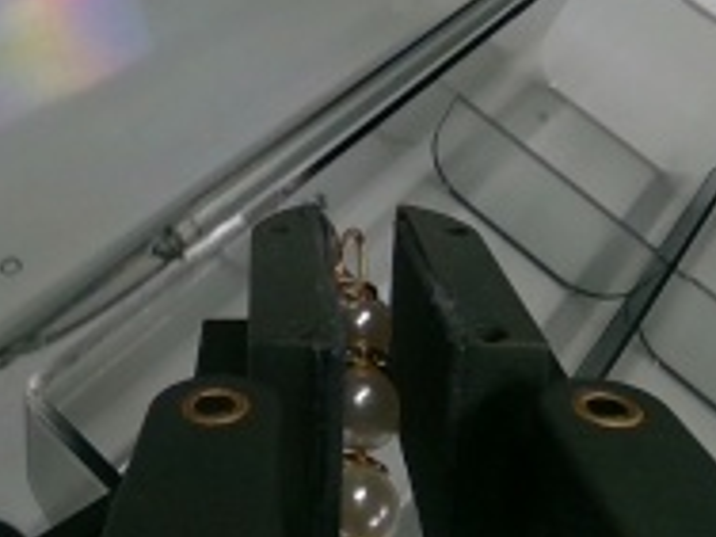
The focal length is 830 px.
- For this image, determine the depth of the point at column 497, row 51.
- 21.5 cm
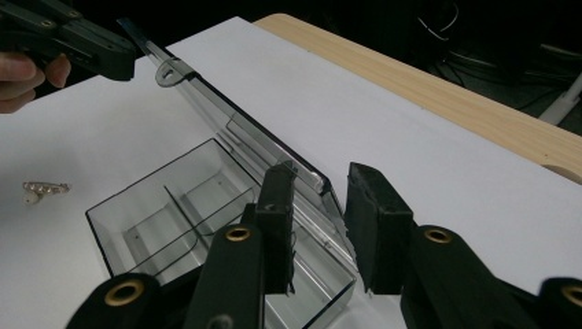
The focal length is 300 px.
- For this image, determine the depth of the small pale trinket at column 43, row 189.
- 31.8 cm
